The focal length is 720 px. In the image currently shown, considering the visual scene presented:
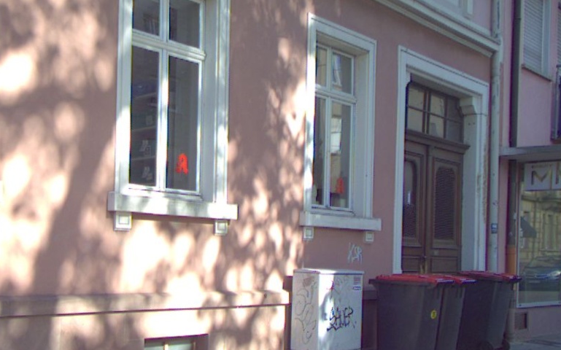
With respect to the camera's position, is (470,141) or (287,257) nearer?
(287,257)

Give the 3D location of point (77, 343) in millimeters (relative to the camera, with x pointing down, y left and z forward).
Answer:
(1199, 1492, 5153)

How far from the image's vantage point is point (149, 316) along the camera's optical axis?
5757mm

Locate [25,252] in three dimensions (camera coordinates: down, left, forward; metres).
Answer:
(0.52, 1.80, 4.93)

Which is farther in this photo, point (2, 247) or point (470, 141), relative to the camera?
point (470, 141)

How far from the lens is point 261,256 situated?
7029mm

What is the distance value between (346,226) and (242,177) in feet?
5.83

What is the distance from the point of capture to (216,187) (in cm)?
664

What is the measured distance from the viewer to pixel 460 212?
433 inches

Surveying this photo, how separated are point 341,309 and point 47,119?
355cm

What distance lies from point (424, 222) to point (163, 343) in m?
4.94

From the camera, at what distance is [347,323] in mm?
7447

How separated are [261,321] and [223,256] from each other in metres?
0.77

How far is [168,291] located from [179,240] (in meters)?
0.45

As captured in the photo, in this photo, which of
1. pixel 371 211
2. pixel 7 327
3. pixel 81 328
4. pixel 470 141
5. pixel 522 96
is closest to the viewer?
pixel 7 327

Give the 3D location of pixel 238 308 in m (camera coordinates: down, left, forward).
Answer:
(1.18, 0.38, 6.67)

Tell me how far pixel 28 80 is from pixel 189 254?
2070mm

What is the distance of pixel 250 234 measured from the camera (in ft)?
22.7

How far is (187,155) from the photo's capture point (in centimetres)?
692

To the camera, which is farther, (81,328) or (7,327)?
(81,328)

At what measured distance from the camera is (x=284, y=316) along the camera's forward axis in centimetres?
720

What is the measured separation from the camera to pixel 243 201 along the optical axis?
6.85 meters

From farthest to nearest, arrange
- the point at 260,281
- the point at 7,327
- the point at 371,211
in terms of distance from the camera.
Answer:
the point at 371,211
the point at 260,281
the point at 7,327
